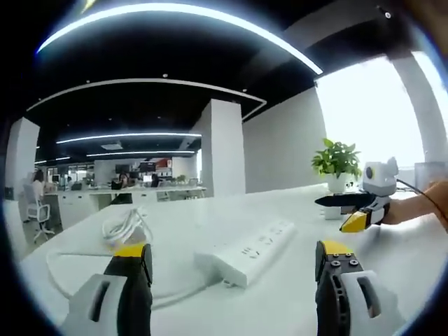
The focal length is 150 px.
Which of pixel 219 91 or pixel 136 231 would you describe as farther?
pixel 219 91

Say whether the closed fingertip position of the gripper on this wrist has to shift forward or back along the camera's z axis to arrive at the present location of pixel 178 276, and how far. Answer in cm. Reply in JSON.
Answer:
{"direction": "forward", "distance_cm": 2.8}

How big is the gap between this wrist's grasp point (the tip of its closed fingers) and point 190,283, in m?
0.093

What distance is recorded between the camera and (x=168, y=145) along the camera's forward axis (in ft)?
16.507

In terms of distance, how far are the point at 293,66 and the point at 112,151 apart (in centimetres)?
573.1

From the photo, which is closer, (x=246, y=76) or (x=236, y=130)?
(x=246, y=76)

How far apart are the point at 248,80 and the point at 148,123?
3062 millimetres

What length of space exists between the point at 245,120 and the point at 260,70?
183.2 centimetres

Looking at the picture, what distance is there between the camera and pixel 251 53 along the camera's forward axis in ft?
5.561

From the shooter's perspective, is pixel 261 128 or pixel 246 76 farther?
pixel 261 128

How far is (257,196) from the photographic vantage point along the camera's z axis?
0.883 m

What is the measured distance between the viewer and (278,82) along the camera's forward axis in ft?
7.692

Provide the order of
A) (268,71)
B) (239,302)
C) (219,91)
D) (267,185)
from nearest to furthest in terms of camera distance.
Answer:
(239,302) < (268,71) < (219,91) < (267,185)

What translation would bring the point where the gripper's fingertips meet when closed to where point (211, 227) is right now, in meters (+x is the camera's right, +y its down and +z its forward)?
(-0.049, 0.082, 0.241)

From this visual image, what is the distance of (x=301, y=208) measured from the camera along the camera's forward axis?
505mm

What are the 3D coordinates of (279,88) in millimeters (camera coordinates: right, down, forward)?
(989, -1798, 2557)

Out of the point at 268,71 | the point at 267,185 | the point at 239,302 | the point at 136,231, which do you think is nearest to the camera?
the point at 239,302

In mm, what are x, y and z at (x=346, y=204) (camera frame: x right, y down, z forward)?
(238, 57, 234)

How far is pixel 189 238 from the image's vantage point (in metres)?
0.293

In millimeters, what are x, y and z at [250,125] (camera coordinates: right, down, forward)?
(513, -1371, 3754)

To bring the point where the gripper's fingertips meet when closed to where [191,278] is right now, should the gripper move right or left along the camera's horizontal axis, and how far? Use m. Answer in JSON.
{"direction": "left", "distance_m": 0.049}

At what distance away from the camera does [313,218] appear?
36.0 cm

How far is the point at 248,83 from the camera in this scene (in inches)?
95.88

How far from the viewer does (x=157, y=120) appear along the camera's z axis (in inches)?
142.96

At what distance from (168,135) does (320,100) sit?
4345 mm

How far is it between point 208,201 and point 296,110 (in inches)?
102.57

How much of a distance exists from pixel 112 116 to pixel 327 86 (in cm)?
507.8
